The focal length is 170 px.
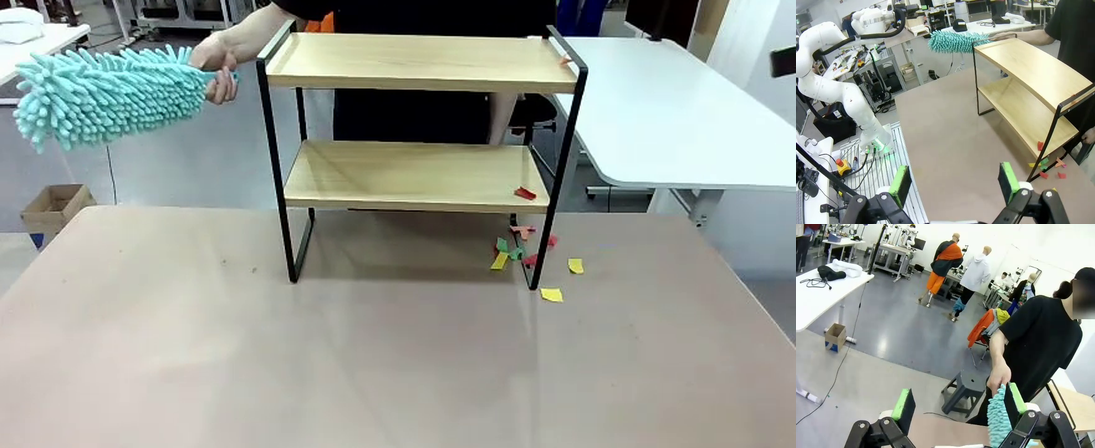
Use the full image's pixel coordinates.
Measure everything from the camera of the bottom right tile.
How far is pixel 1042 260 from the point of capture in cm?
464.9

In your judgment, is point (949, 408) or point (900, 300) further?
point (900, 300)

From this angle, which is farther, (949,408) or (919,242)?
(919,242)

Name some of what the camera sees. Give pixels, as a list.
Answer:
- duster (998,416)

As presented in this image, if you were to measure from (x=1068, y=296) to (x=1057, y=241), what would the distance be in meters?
5.403

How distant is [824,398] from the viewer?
46.39 inches

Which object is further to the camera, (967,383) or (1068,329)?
(967,383)

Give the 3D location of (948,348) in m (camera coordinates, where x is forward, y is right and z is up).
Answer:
(2.641, 0.031, -0.156)

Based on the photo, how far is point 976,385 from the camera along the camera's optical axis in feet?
5.193

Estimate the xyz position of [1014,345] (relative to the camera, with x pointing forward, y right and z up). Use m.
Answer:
(0.756, 0.322, -0.032)

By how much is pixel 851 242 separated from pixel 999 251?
4745 mm

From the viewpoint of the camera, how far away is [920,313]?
3186 millimetres

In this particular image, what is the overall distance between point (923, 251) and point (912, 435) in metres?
5.741

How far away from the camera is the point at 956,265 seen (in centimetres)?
330.0

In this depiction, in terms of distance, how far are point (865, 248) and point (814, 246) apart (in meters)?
1.876

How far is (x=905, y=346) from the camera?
226.8 centimetres

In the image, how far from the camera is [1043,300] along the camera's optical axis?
0.653 meters

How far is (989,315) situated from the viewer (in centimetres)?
247.4
